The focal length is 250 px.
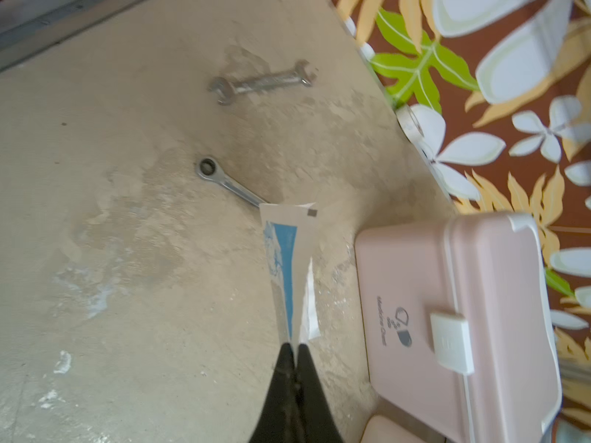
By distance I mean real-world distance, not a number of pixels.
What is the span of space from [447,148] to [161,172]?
0.488m

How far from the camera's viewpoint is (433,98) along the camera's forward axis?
426 millimetres

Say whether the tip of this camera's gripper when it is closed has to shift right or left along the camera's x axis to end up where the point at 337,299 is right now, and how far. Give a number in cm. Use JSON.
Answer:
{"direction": "right", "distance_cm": 5.5}

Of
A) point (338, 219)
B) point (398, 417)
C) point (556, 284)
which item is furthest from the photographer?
point (556, 284)

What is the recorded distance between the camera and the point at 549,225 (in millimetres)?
471

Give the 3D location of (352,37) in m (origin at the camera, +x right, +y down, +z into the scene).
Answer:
(0.097, -0.293, 0.419)

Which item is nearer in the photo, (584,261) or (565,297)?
(584,261)

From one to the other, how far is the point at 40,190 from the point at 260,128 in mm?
199

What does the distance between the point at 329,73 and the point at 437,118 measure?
0.225 meters

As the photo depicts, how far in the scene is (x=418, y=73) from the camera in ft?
1.348

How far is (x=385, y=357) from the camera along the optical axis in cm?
30.9

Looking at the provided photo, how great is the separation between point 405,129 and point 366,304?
28.4cm

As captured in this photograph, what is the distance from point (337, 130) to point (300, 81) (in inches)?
3.12

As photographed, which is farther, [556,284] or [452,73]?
[556,284]

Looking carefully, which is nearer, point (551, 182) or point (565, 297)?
point (551, 182)

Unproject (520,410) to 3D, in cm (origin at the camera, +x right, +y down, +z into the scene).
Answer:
(20.0, 15.7, 22.3)

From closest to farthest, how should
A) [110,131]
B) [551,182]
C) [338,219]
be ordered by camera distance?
[110,131]
[338,219]
[551,182]

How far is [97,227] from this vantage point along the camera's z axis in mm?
199

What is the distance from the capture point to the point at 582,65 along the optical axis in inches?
12.05

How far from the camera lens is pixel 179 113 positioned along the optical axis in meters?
0.242

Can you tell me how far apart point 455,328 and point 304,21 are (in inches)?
15.32

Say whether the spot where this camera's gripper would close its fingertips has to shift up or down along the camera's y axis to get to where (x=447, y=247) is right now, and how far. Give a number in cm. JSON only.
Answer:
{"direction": "up", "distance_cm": 2.7}

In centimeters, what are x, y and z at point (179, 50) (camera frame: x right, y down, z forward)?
(-11.7, -16.1, 24.7)

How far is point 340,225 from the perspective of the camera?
1.114ft

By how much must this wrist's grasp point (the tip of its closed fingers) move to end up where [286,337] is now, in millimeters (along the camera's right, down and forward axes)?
(-3, -6, 4)

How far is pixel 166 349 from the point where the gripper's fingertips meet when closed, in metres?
0.176

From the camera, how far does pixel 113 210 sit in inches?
8.09
